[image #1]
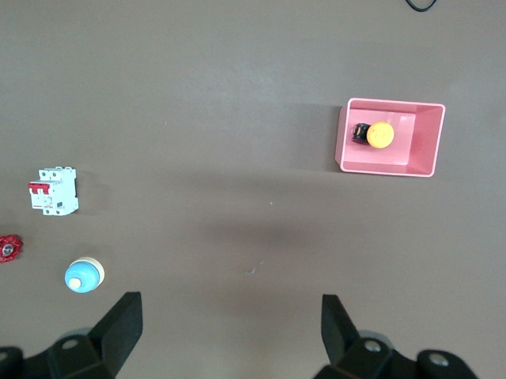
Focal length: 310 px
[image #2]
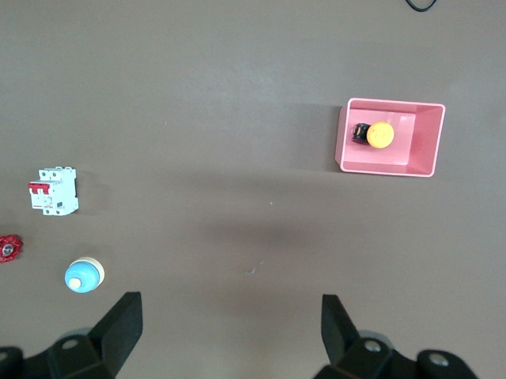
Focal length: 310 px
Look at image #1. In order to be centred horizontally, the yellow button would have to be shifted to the left.
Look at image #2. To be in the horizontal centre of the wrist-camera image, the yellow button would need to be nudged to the left.
